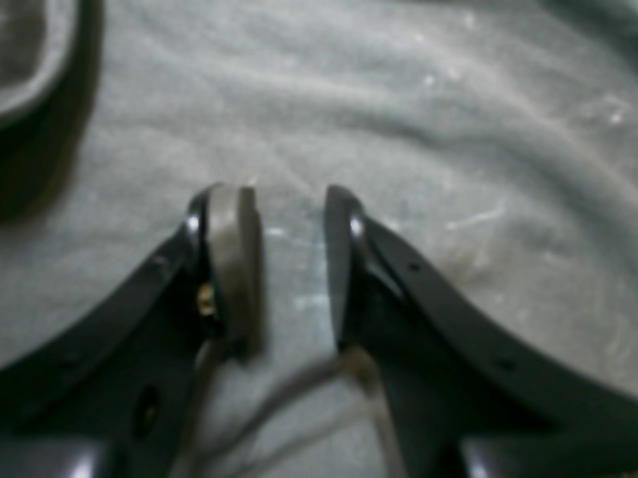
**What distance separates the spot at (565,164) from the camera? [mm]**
It's 142 millimeters away.

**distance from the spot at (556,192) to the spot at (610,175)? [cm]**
Approximately 2.4 centimeters.

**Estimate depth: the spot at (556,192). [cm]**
Estimated at 14.2 centimeters.

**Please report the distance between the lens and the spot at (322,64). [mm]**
Close to 141 millimeters.

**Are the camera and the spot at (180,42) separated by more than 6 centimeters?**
Yes

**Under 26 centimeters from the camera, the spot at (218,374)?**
Yes

